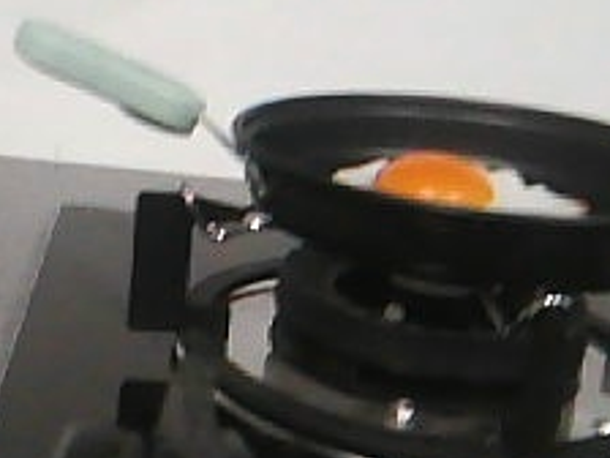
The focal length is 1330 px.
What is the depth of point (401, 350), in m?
0.43
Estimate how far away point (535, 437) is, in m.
0.42
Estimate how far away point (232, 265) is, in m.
0.59
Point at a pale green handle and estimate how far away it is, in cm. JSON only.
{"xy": [69, 58], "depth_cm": 41.6}
